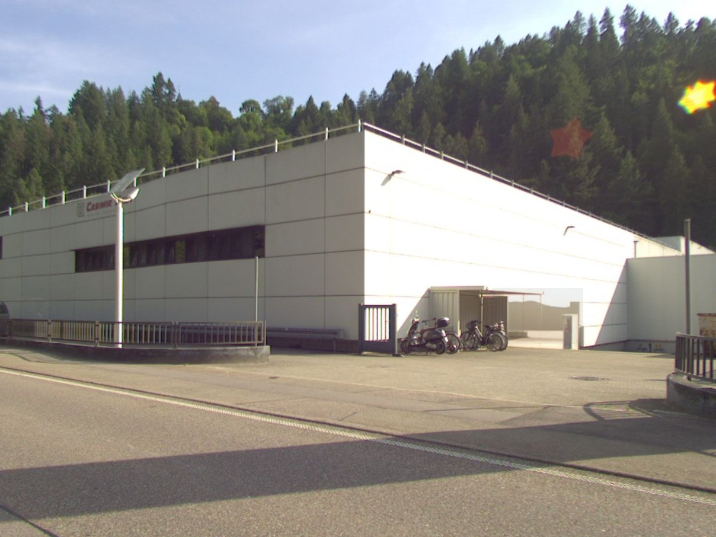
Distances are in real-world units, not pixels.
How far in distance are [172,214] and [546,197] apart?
20729mm

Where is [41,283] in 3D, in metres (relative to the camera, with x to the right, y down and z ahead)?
(-18.54, 0.84, 33.46)

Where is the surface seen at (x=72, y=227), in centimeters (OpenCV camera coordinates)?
(-1568, -220, 3159)

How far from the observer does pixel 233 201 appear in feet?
75.9

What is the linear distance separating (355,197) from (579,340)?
2298 centimetres

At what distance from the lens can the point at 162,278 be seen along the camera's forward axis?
25.6 m

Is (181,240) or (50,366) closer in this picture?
(50,366)

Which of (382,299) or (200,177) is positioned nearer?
(382,299)

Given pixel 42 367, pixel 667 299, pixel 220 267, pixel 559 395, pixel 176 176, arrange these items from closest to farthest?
pixel 559 395, pixel 42 367, pixel 220 267, pixel 176 176, pixel 667 299

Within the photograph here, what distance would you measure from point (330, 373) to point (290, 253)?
9.84 meters

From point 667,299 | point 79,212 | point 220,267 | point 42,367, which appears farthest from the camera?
point 667,299

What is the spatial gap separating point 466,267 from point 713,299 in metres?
26.0

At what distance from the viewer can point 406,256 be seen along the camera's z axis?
21290 millimetres

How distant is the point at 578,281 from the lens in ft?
120

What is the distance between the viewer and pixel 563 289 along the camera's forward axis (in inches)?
1351

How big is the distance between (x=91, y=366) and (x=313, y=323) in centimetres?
894

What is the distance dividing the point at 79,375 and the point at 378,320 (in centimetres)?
1069

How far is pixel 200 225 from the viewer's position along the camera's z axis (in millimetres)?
24070

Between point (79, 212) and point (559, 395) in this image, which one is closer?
point (559, 395)

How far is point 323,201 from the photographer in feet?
67.3

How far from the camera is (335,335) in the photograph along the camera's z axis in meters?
19.6

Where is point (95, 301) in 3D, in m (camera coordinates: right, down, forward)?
(-13.62, 1.66, 29.76)

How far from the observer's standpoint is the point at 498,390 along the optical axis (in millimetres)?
9706
